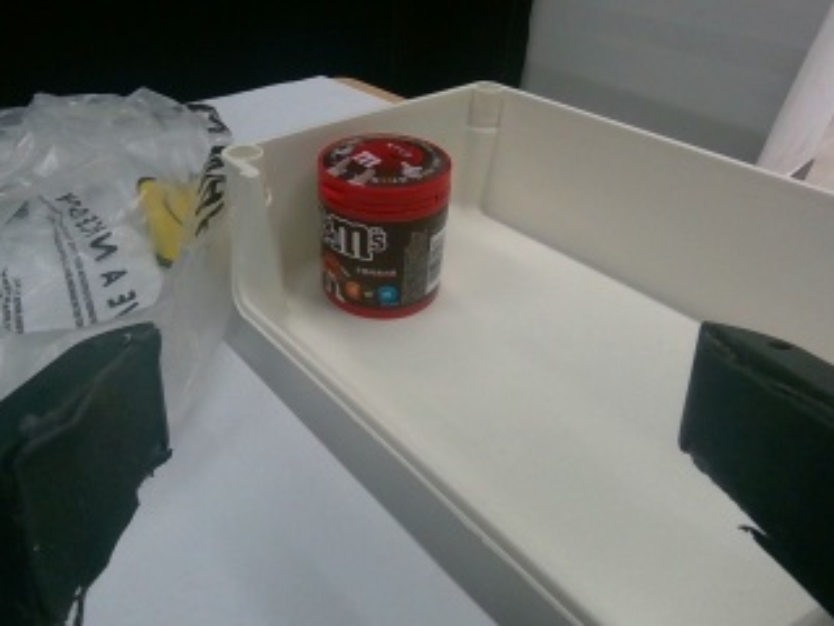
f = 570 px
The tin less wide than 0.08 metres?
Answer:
Yes.
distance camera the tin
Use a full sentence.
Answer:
The range from the camera to the tin is 0.257 metres.
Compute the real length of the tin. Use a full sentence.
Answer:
At full length, the tin measures close to 0.089 metres.
